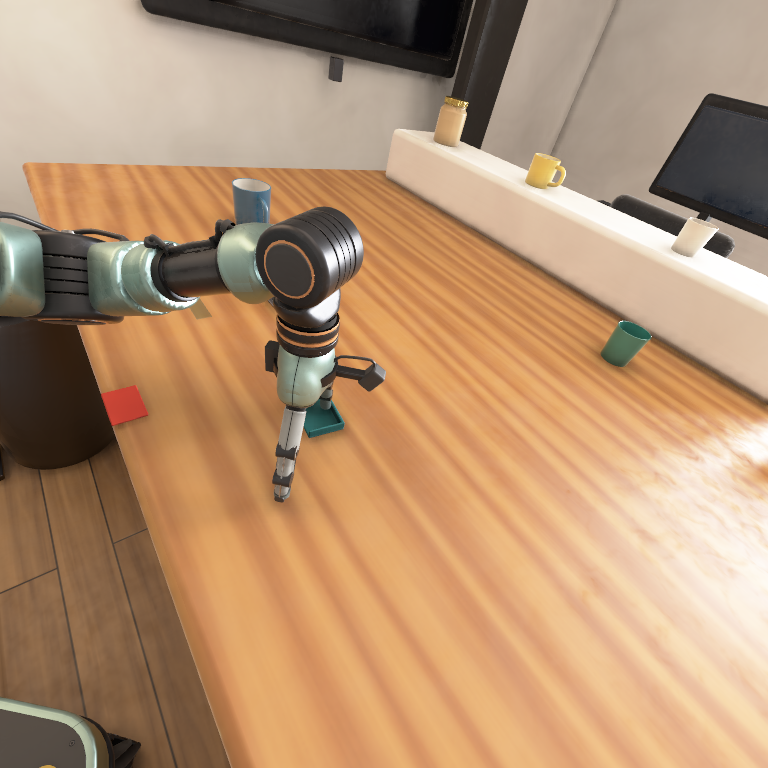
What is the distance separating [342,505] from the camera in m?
0.46

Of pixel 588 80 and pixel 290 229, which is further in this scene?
pixel 588 80

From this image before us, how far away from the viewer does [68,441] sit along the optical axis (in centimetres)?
124.0

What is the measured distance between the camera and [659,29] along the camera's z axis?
2.38m

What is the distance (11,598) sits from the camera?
1012mm

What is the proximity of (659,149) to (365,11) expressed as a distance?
2.08 meters

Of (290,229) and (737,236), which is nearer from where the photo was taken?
(290,229)

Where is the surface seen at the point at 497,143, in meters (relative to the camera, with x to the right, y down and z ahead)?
(0.771, -1.634, 2.658)

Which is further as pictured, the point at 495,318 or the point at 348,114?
the point at 348,114

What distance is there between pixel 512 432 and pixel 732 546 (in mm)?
316

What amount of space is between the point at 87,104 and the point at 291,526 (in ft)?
5.73

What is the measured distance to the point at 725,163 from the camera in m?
1.64

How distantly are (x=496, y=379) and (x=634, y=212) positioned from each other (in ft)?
3.97

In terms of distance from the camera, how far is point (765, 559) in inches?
20.55

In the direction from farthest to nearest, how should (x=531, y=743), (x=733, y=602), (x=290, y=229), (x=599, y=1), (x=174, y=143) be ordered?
(x=599, y=1) > (x=174, y=143) > (x=733, y=602) > (x=531, y=743) > (x=290, y=229)

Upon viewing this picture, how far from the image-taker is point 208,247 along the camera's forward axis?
14.37 inches

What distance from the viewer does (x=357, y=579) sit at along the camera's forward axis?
398 mm

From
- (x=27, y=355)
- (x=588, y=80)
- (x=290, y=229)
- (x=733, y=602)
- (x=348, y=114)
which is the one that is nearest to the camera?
(x=290, y=229)

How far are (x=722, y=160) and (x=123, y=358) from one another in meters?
2.28

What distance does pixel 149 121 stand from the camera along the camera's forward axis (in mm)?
1496

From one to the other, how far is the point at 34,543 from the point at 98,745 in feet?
2.20

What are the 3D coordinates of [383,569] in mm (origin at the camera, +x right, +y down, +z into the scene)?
(-1, 195, 410)

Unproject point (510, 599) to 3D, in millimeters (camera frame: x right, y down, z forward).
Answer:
(134, 228, 414)
